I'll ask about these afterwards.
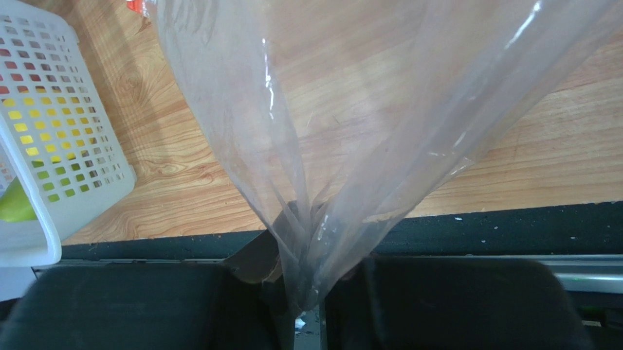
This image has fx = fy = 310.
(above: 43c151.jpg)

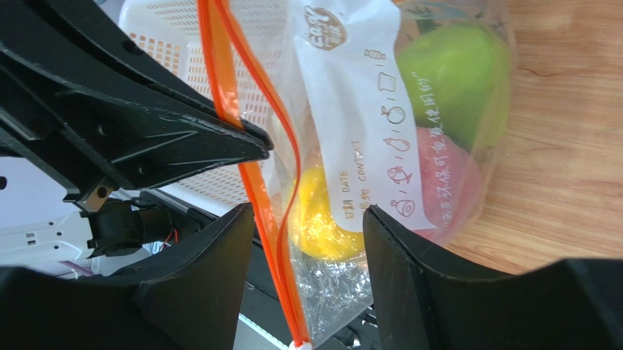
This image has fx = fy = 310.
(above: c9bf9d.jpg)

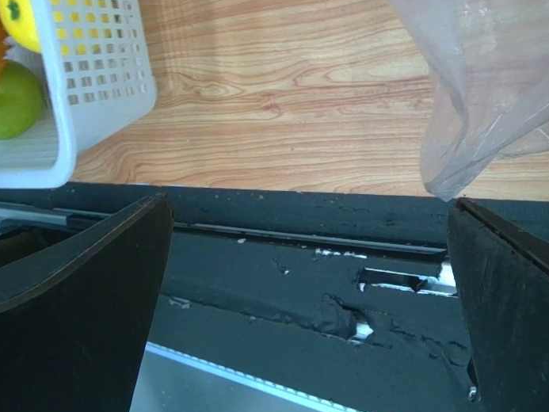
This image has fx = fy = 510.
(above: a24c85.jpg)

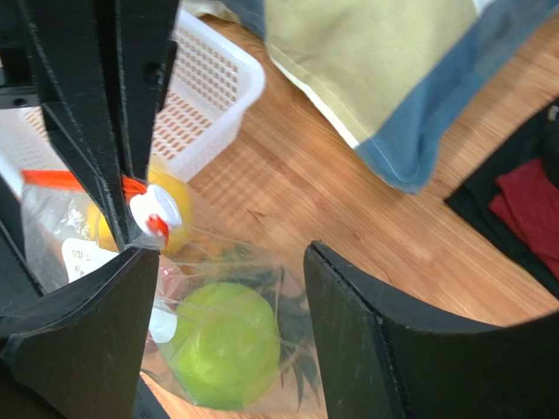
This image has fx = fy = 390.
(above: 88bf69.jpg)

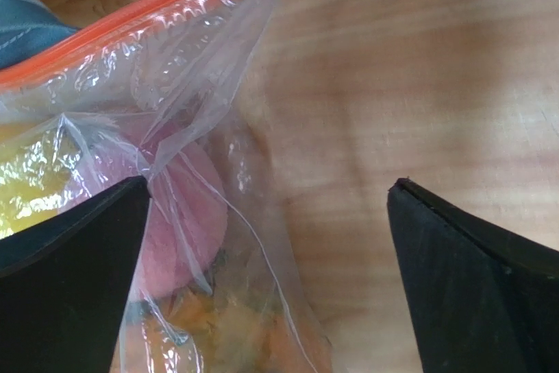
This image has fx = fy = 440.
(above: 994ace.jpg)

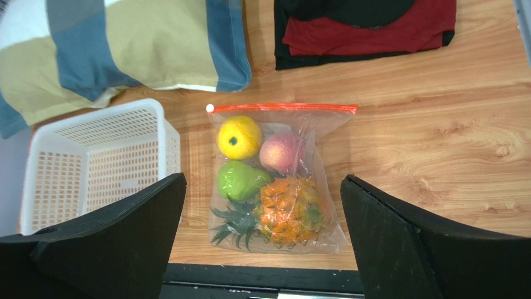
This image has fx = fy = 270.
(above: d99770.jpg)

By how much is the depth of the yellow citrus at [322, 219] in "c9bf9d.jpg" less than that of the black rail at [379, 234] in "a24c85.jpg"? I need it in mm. 133
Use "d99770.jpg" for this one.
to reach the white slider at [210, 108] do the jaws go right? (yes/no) no
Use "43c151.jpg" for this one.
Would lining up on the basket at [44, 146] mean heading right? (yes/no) no
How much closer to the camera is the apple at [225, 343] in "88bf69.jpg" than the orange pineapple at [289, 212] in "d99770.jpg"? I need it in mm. 140
